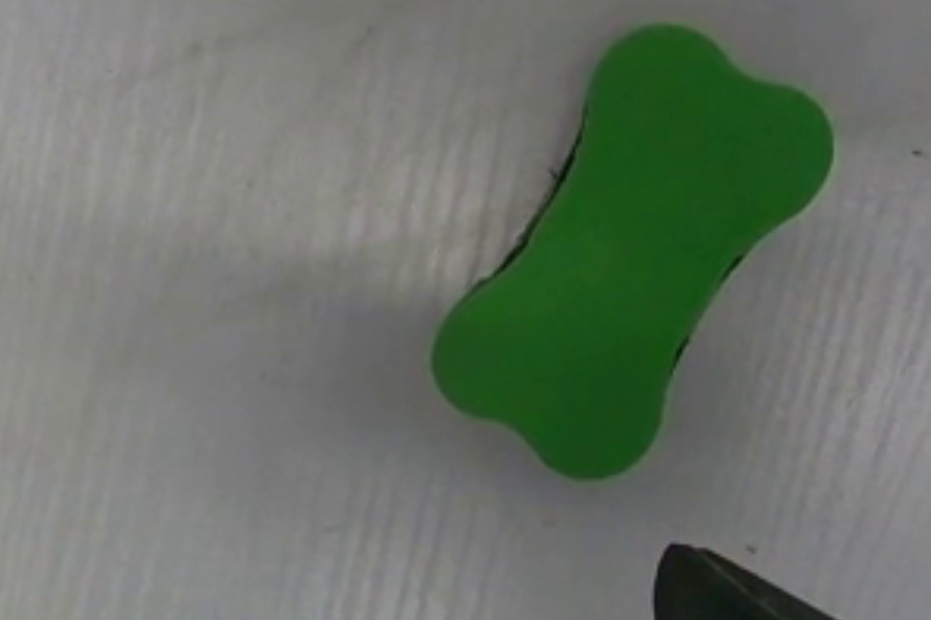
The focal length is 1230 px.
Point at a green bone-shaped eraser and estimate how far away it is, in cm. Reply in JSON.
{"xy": [633, 250], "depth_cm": 20.1}
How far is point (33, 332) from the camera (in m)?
0.25
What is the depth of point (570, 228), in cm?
20.2
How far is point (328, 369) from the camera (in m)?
0.23
